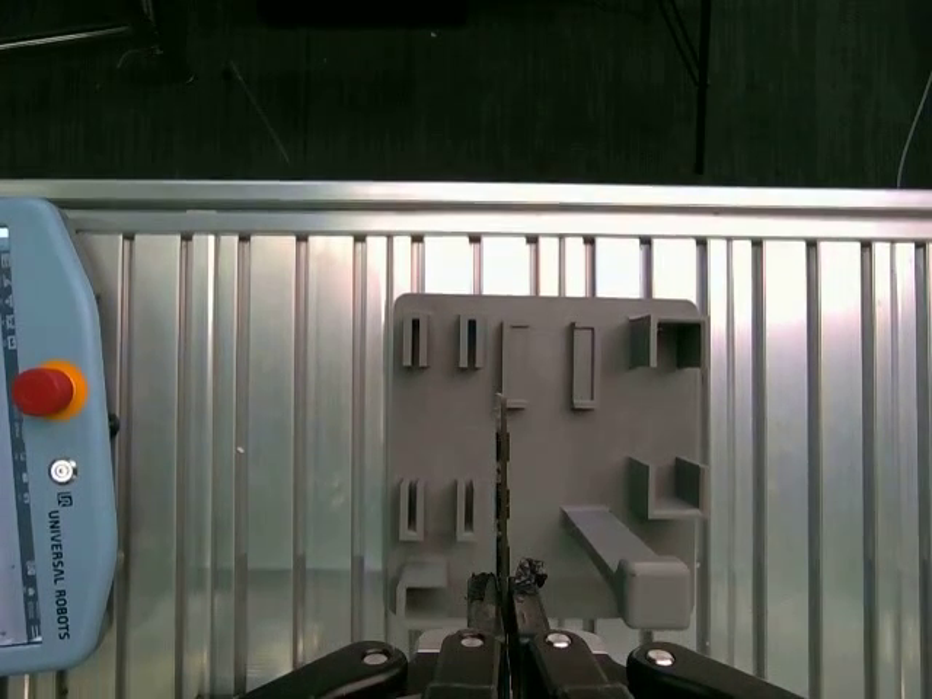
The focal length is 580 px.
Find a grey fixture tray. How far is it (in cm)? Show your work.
Position in the image: (600, 377)
Endpoints: (389, 460), (705, 467)
Size in the image = √((705 - 389)² + (467 - 460)²) = 316 px
Real size ≈ 20.3 cm
Depth = focal length · real size / size in the image = 580 · 20.3 / 316 = 37.3 cm
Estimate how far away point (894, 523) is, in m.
0.400
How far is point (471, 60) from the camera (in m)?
1.226
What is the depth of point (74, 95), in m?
1.204
